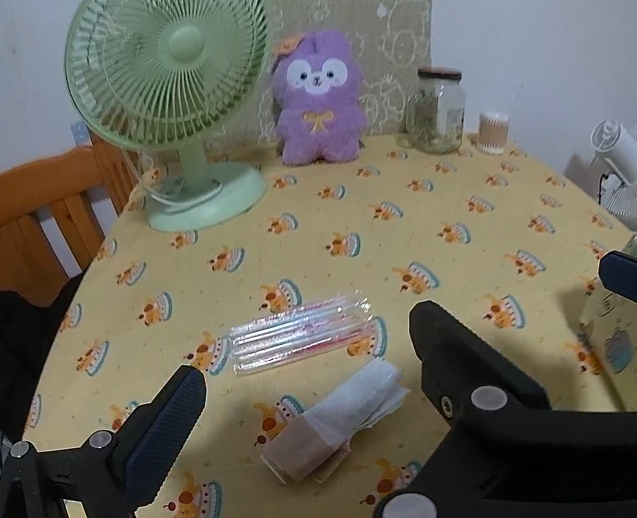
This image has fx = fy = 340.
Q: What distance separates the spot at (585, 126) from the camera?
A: Looking through the camera, the spot at (585, 126) is about 0.617 m away.
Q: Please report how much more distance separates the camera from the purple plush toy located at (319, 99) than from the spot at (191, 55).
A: The depth of the purple plush toy located at (319, 99) exceeds that of the spot at (191, 55) by 0.208 m.
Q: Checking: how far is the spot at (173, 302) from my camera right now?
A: The depth at the spot at (173, 302) is 0.288 m.
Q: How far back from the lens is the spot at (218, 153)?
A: Relative to the camera, the spot at (218, 153) sits at a depth of 0.564 m.
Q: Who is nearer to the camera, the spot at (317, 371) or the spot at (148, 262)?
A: In the depth comparison of the spot at (317, 371) and the spot at (148, 262), the closer one is the spot at (317, 371).
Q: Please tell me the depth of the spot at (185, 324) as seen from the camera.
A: The spot at (185, 324) lies at roughly 0.265 m from the camera.
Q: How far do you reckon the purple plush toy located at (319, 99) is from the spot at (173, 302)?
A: The segment joining the purple plush toy located at (319, 99) and the spot at (173, 302) has a length of 0.342 m.
